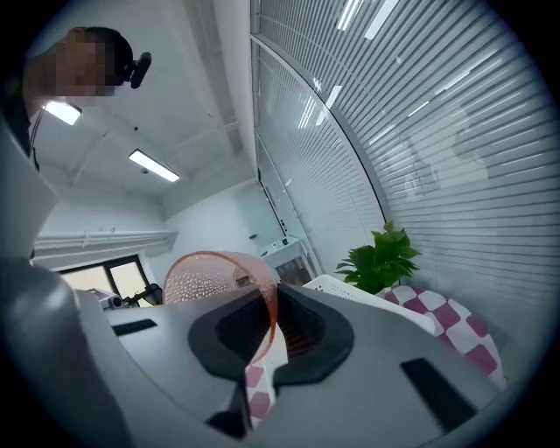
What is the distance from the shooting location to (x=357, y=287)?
37.8 centimetres

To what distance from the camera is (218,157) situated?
3.321 meters

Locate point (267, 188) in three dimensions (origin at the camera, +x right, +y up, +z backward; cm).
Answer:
(-24.5, 77.5, -317.2)

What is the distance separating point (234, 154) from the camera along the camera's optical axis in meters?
3.462

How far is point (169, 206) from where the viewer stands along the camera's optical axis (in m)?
3.165

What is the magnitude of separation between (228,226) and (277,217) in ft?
4.263

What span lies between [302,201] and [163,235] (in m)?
3.532

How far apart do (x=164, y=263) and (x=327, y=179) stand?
13.519ft

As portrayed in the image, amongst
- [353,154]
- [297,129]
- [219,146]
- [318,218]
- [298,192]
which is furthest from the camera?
[219,146]

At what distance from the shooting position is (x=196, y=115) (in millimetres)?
1862

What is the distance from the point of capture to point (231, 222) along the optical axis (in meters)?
3.335

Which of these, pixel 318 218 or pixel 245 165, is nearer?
pixel 318 218

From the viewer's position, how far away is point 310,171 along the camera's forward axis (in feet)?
2.792

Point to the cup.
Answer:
(219,273)

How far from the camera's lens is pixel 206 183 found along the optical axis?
332.3 centimetres

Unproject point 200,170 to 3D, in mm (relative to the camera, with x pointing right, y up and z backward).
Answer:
(-2167, 1421, -3327)

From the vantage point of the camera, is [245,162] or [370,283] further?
[245,162]

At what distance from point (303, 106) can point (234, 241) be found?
10.569ft
